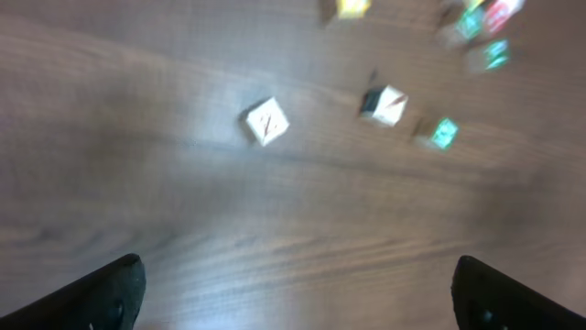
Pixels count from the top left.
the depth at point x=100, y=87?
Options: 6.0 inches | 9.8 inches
9.8 inches
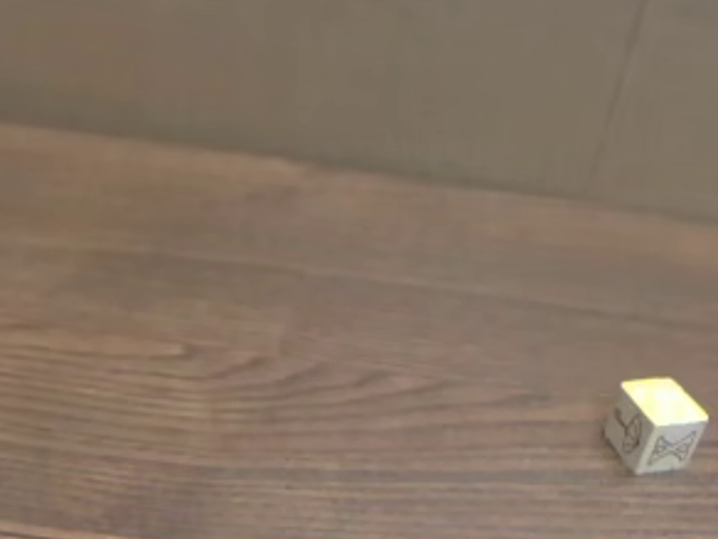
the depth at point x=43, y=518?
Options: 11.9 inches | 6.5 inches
11.9 inches
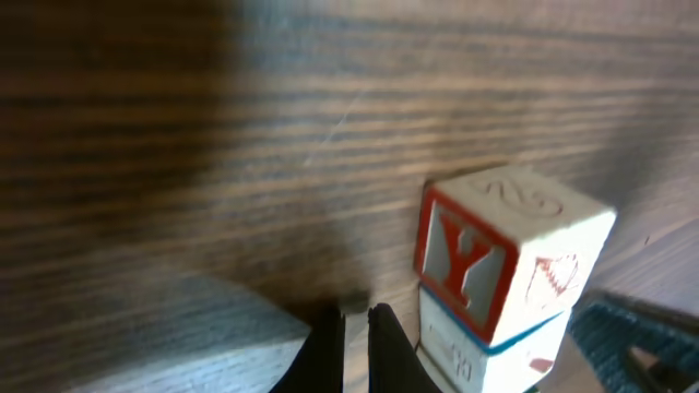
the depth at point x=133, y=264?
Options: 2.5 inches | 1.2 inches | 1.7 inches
2.5 inches
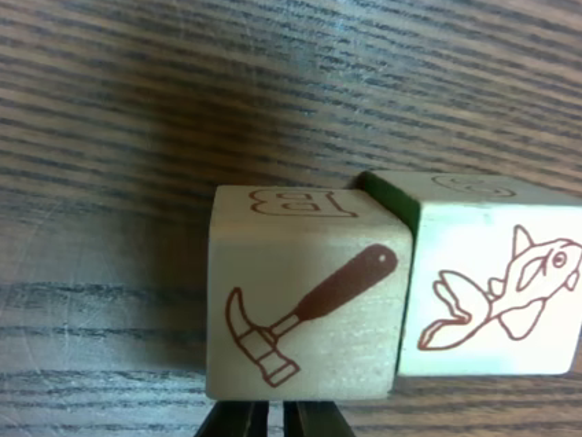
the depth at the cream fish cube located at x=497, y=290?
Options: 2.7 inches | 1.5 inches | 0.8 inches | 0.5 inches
2.7 inches
